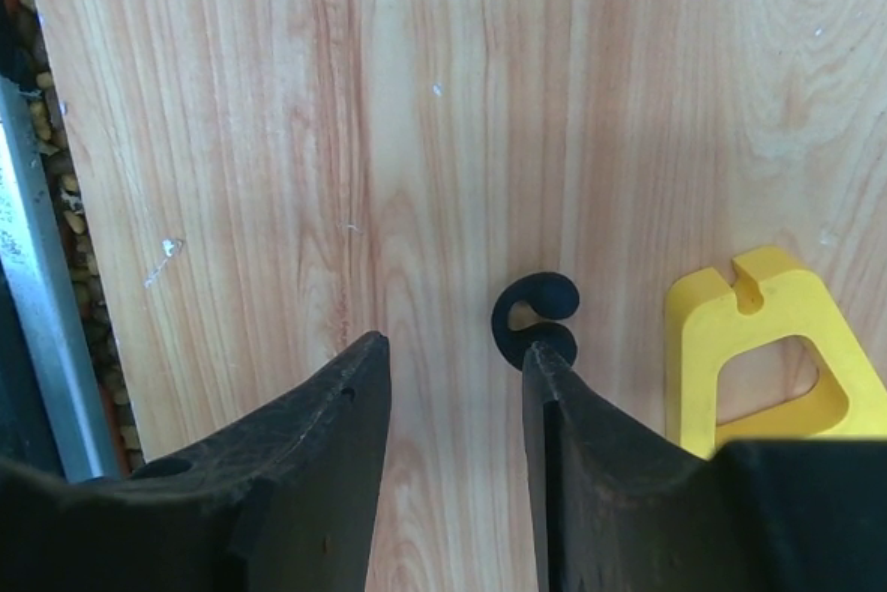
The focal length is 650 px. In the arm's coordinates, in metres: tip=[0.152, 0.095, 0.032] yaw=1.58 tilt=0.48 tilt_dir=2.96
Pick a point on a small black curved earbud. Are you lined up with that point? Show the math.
Small black curved earbud: at (545, 292)
Spot straight below the gripper: (450, 307)
Gap right in the image ≈ 0.024 m
Gap up in the image ≈ 0.005 m
Image right, in the arm's axes = (cos(yaw), sin(yaw)) = (cos(1.58), sin(1.58)) = (-0.009, 1.000)
Image up, in the arm's axes = (-sin(yaw), cos(yaw)) = (-1.000, -0.009)
Move = gap right × image right + gap up × image up = 0.024 × (-0.009, 1.000) + 0.005 × (-1.000, -0.009) = (-0.005, 0.024) m
New position = tip + move = (0.152, 0.095) + (-0.005, 0.024) = (0.147, 0.119) m
Distance to move = √((-0.005)² + 0.024²) = 0.025 m
Lined up (within 0.02 m)? 0.025 ≥ 0.02, so no
